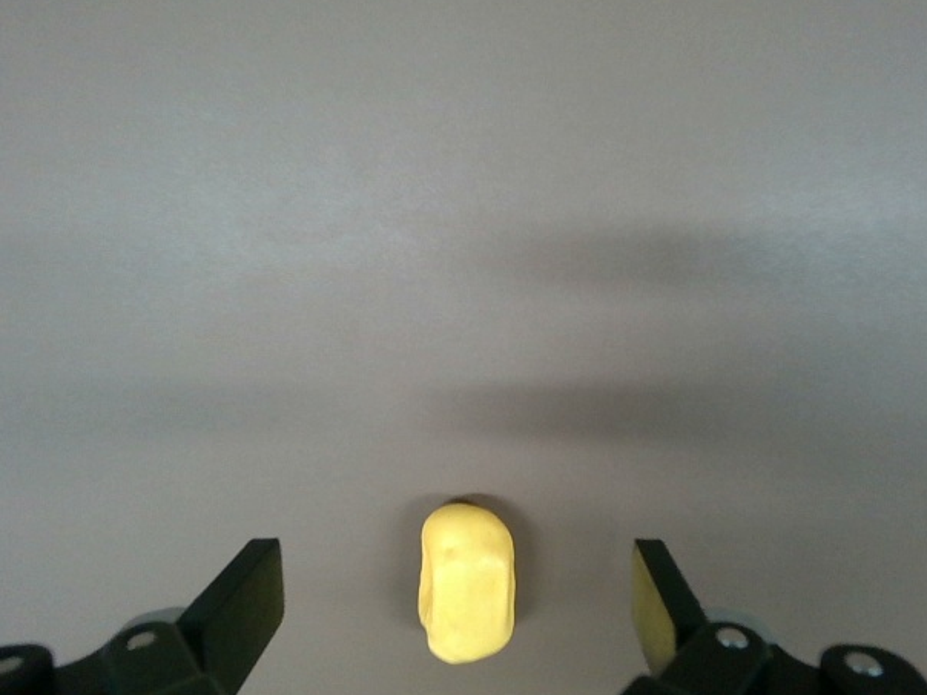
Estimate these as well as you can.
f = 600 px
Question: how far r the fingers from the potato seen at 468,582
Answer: Roughly 15.9 cm.

